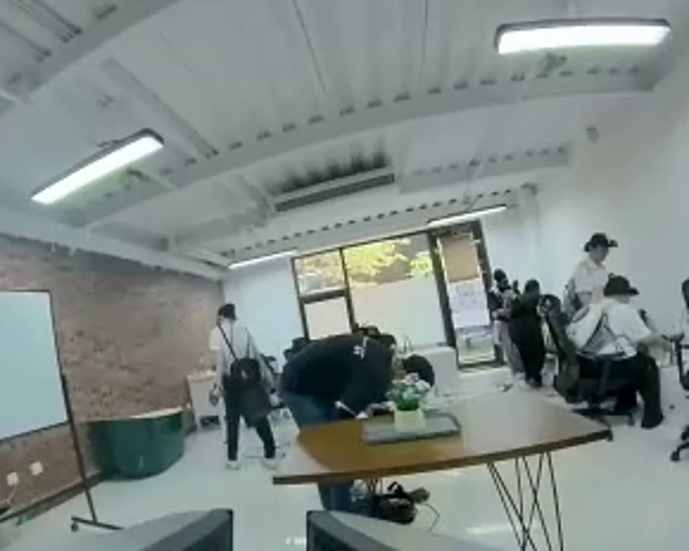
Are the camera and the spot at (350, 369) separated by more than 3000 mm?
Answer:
Nope.
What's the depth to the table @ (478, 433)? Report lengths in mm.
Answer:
1088 mm.
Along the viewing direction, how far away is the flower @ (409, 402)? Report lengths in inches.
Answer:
47.2 in.
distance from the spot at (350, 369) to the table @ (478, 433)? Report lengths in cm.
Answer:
74.5 cm.
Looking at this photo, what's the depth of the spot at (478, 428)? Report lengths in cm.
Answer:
114.4 cm.
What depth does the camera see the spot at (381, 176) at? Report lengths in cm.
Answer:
399.8 cm.
